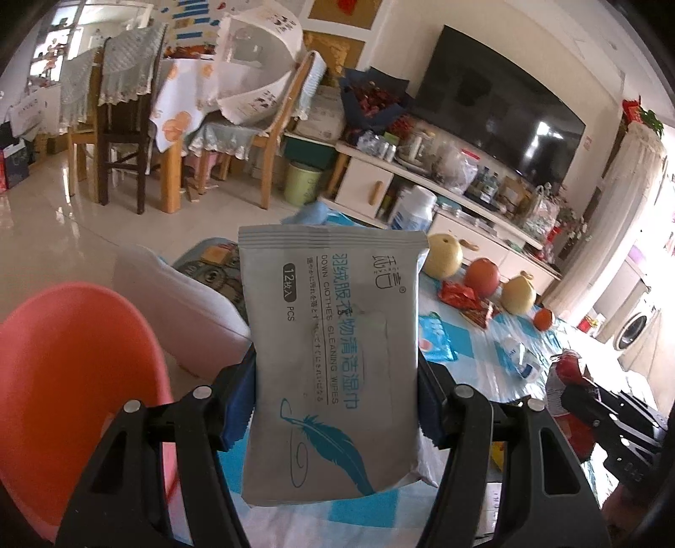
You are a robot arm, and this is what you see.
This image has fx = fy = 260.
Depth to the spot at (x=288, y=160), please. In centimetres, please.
143.9 centimetres

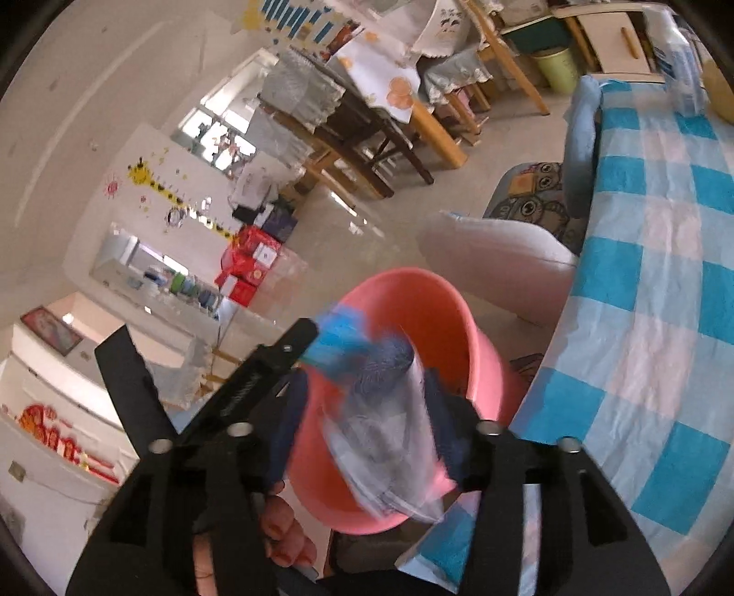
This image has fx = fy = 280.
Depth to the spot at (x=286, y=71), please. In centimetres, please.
81.7 centimetres

